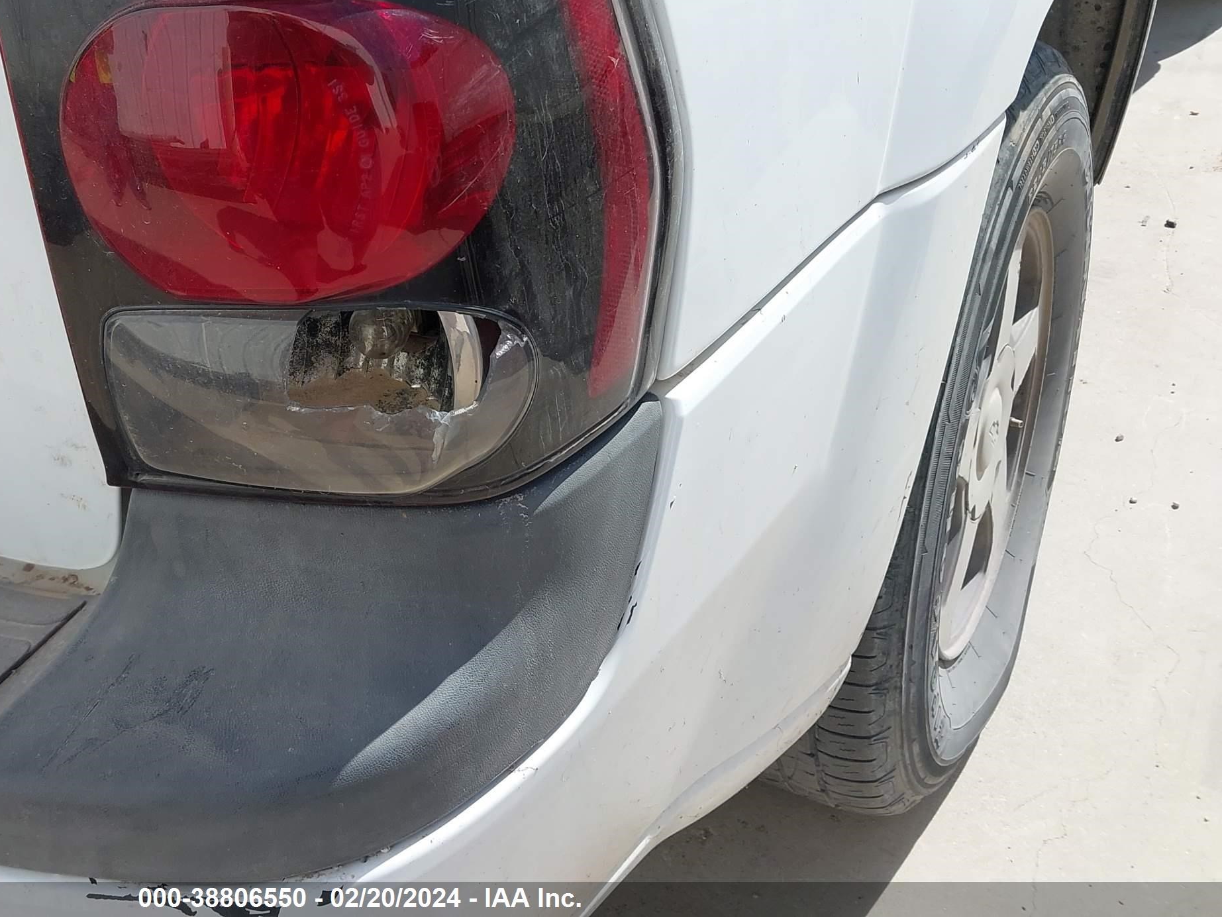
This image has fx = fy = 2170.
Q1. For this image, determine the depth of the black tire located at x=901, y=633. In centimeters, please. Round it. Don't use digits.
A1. one hundred eighty-two centimetres

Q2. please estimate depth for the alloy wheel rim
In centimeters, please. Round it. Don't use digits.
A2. two hundred seven centimetres

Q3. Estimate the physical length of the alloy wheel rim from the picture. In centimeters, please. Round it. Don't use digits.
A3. forty-five centimetres

